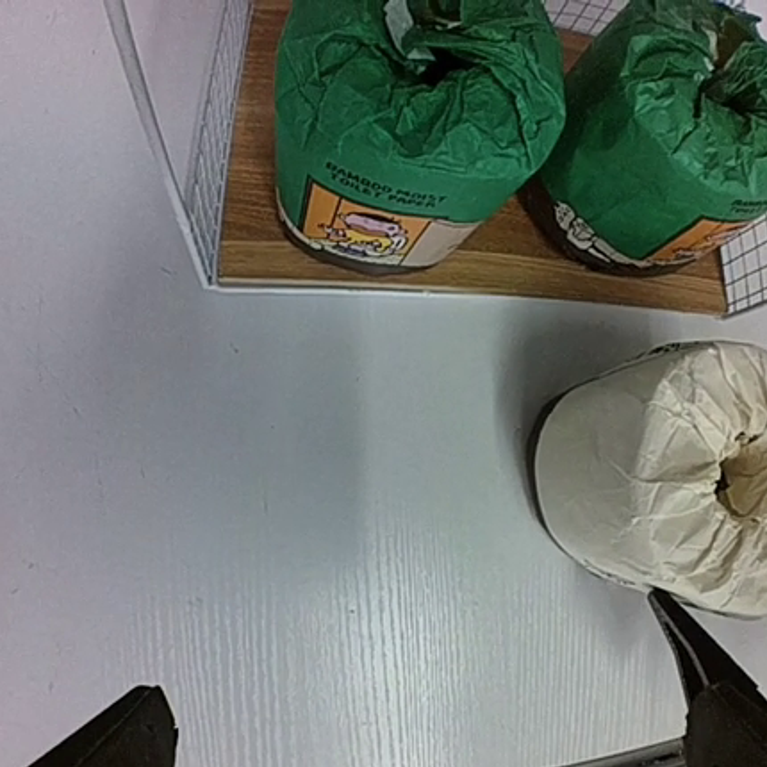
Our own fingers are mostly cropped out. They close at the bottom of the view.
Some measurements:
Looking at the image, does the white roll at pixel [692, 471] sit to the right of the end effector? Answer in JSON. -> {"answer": true}
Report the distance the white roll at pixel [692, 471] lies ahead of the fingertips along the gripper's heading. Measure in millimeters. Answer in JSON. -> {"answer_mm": 119}
